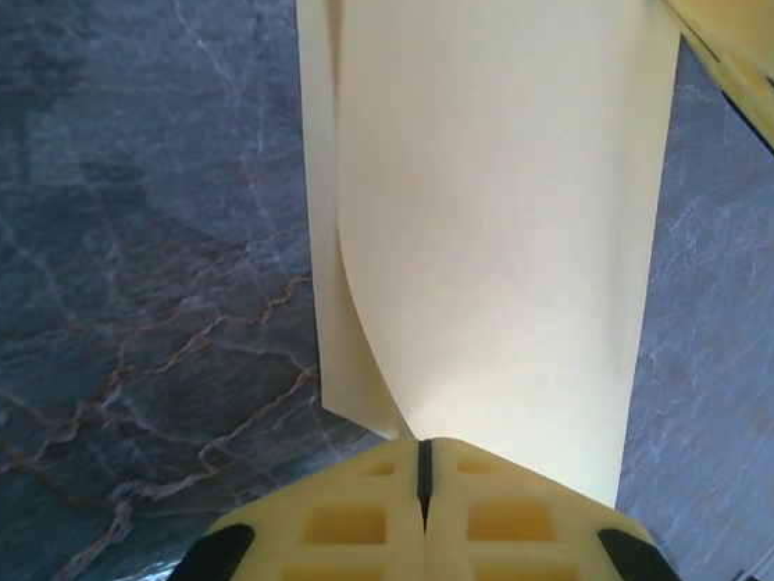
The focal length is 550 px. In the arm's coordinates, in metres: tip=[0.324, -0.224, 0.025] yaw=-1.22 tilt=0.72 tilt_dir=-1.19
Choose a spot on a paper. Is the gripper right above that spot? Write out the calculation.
Paper: pixel (489, 154)
Going straight down, the gripper lands at: (379, 428)
Error right in the picture ≈ 0.026 m
Error up in the picture ≈ 0.047 m
Picture right, in the arm's axes = (cos(yaw), sin(yaw)) = (cos(-1.22), sin(-1.22)) = (0.344, -0.939)
Picture up, in the arm's axes = (-sin(yaw), cos(yaw)) = (0.939, 0.344)
Move = error right * picture right + error up * picture up = 0.026 * (0.344, -0.939) + 0.047 * (0.939, 0.344) = (0.053, -0.008) m
New position = tip + move = (0.324, -0.224) + (0.053, -0.008) = (0.377, -0.232) m
Distance to move = sqrt(0.053^2 + (-0.008)^2) = 0.054 m
Lined up (within 0.02 m)? 0.054 >= 0.02, so no
